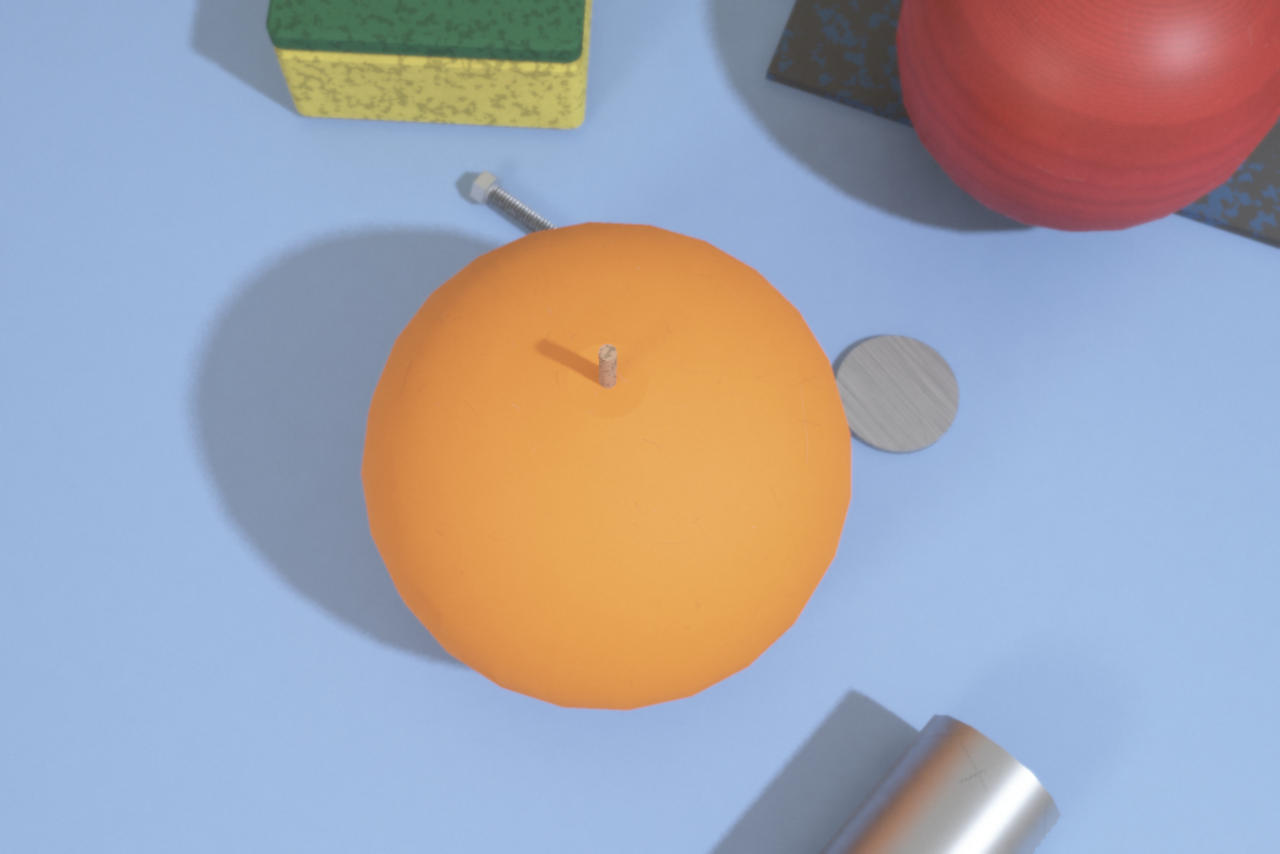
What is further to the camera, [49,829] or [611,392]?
[49,829]

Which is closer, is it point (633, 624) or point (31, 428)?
point (633, 624)

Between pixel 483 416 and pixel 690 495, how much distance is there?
3.2 cm

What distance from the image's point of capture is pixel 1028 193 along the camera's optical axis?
257mm

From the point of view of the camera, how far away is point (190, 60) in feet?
1.001

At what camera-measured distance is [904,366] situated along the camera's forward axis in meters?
0.281

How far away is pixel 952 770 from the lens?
0.232m

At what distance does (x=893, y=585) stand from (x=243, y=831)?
0.128 m

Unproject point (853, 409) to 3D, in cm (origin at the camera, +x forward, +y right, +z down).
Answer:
(27.8, 4.2, -0.3)

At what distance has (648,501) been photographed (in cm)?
19.7

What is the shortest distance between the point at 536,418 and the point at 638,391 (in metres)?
0.015

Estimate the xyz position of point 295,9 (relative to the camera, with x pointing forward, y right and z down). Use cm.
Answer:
(27.3, -6.7, -8.2)

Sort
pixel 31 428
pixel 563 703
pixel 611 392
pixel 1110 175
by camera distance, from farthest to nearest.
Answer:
pixel 31 428 > pixel 1110 175 > pixel 563 703 > pixel 611 392

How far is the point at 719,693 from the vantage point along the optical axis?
0.853 feet

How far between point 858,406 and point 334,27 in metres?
0.127

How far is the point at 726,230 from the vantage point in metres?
0.293

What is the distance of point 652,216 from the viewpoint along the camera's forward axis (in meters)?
0.294
